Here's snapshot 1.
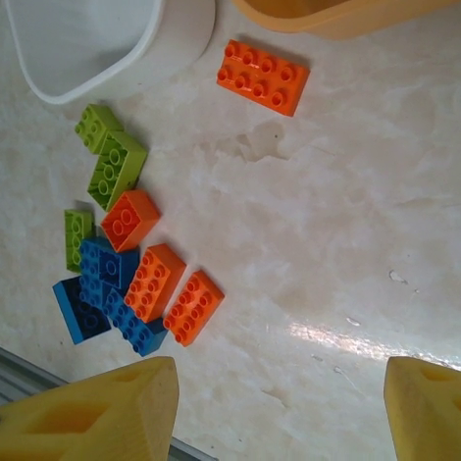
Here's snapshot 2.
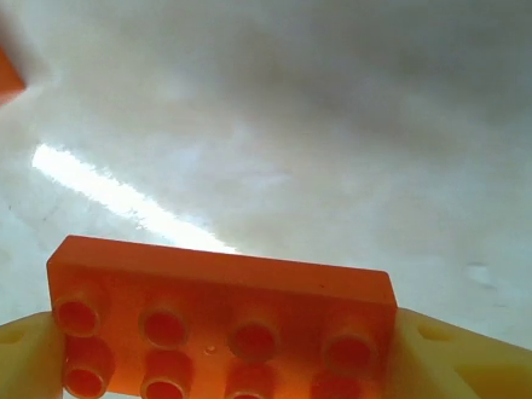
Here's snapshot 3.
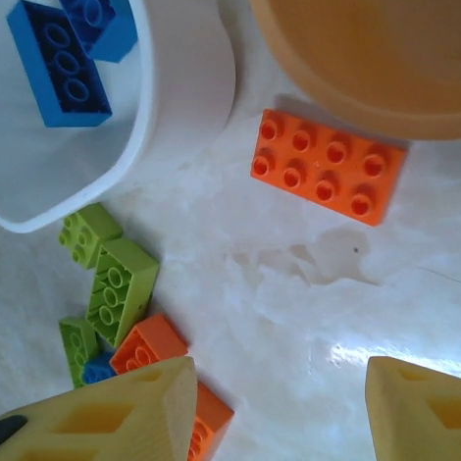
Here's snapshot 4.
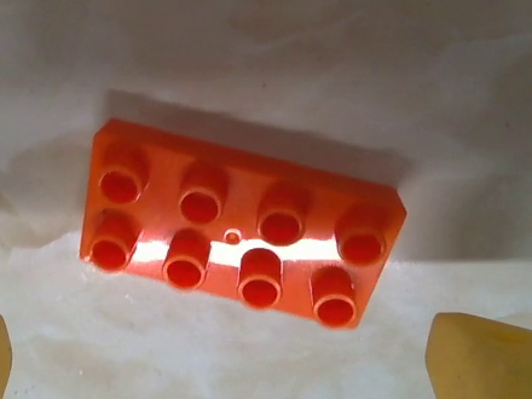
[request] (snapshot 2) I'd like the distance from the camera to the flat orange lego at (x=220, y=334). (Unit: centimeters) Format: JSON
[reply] {"result_cm": 8.5}
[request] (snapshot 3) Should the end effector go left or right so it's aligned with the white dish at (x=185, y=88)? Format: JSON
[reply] {"result": "left"}
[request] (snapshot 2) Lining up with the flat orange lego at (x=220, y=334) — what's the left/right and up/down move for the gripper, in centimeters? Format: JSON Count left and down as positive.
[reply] {"left_cm": 0.0, "down_cm": -0.7}
